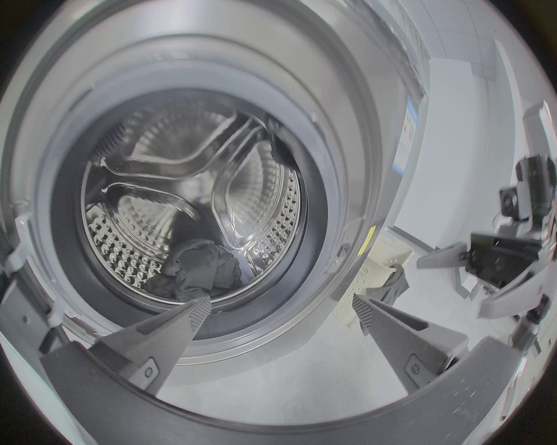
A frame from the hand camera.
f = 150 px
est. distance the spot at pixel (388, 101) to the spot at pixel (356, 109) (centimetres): 5.7
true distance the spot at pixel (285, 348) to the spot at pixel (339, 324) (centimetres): 33.9
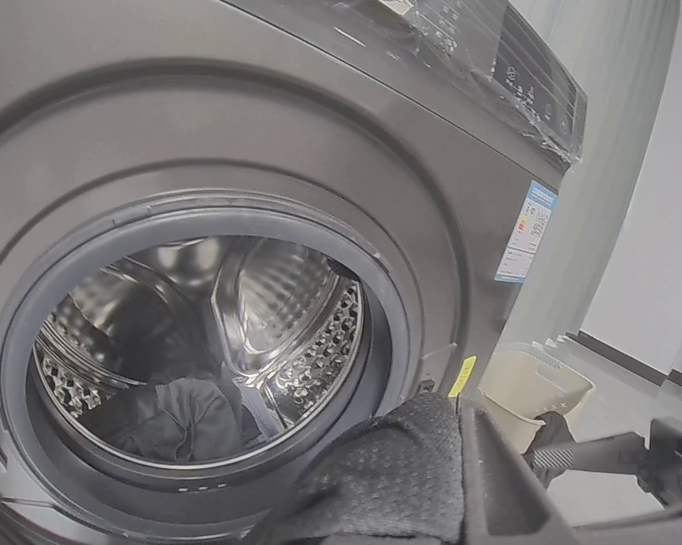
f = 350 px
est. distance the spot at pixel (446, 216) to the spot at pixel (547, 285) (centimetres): 156.9
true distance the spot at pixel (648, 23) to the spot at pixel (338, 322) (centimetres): 232.4
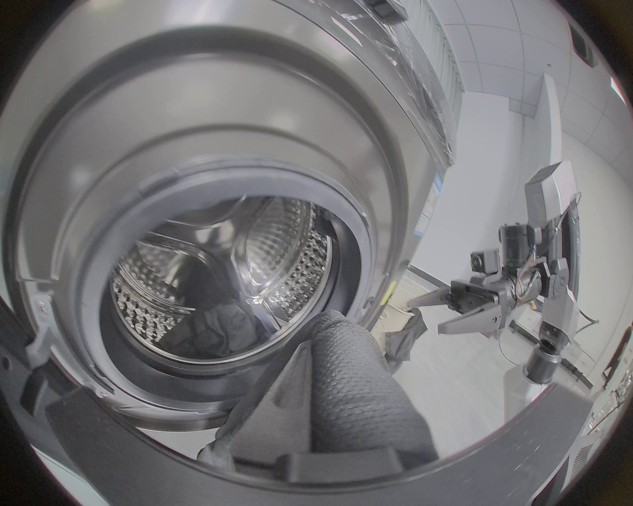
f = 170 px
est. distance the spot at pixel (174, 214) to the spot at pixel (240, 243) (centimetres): 34.3
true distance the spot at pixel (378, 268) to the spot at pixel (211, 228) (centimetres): 34.5
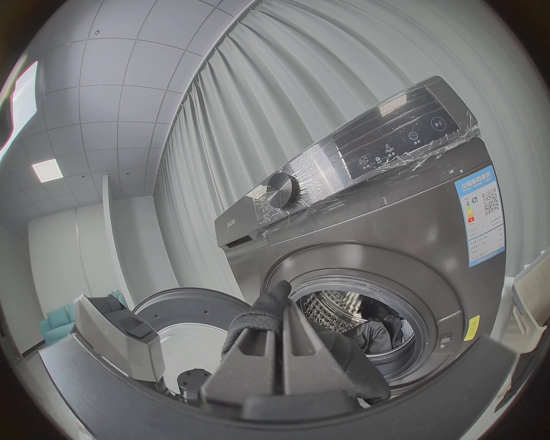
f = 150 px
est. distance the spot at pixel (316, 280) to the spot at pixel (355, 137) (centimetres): 23.8
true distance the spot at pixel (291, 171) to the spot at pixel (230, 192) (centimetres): 105.6
